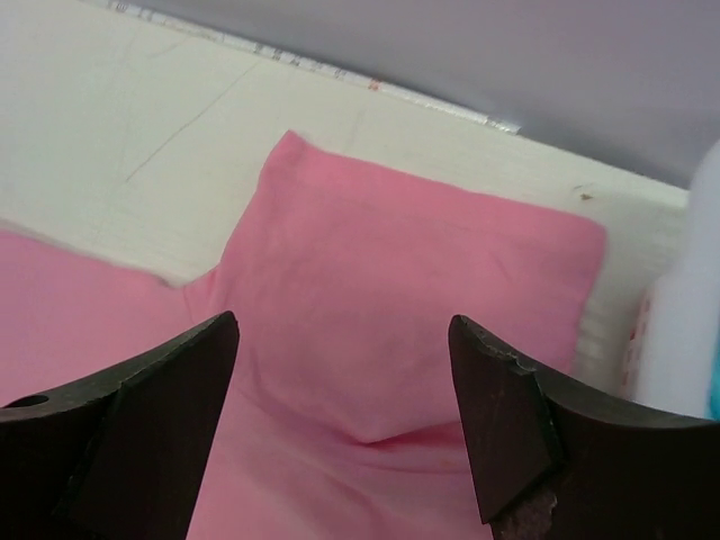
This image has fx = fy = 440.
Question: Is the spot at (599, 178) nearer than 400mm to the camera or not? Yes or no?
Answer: Yes

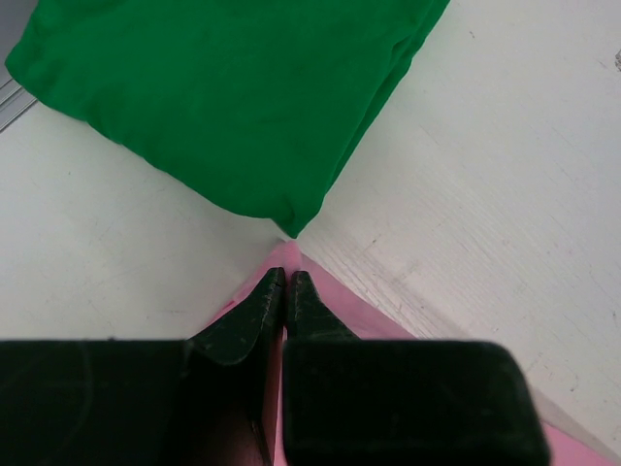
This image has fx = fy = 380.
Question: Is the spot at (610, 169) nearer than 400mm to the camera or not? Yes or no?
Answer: Yes

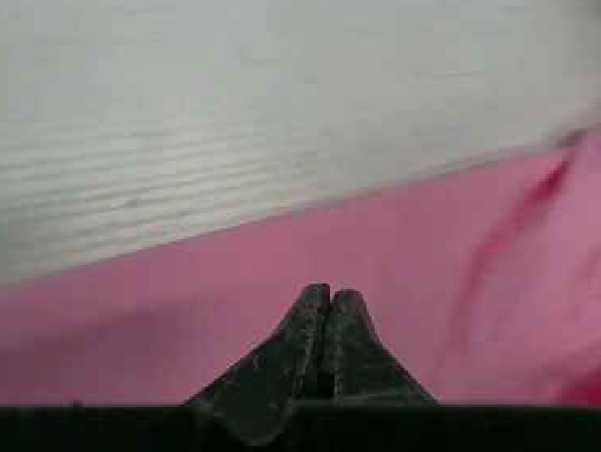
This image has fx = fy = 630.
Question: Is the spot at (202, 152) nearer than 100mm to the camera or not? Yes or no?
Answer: No

